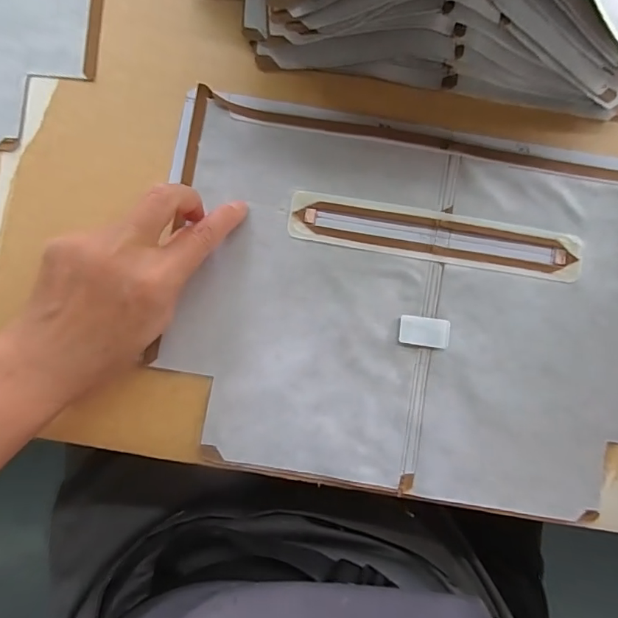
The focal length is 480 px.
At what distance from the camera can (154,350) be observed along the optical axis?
1.046 ft

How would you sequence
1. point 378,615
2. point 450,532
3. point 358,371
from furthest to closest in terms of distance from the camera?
point 450,532, point 358,371, point 378,615

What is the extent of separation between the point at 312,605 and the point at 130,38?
0.375 meters

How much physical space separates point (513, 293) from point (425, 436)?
0.112 meters

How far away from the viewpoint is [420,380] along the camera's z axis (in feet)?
1.065

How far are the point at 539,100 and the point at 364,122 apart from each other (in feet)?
0.404

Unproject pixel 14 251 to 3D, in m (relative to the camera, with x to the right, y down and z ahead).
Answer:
(-0.201, -0.040, 0.322)

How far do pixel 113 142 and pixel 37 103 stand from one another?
57 mm

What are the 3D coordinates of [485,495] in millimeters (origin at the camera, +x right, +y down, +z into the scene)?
(116, 122, 326)

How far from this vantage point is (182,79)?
32.8cm

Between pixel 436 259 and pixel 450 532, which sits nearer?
pixel 436 259

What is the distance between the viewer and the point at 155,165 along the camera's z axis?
33.0 cm

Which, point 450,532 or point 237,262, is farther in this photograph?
point 450,532

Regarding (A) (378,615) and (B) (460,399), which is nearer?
(A) (378,615)

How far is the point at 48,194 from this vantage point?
0.324 metres

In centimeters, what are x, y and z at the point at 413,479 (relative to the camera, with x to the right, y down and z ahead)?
(6.8, 11.1, 32.3)

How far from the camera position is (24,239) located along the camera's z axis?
323mm

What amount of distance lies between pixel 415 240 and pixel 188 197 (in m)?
0.153

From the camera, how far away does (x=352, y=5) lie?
0.890ft

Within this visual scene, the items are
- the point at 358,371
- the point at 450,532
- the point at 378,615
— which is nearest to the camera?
the point at 378,615

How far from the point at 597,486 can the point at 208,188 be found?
1.068ft

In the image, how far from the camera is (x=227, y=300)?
323mm

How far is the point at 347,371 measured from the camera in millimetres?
324
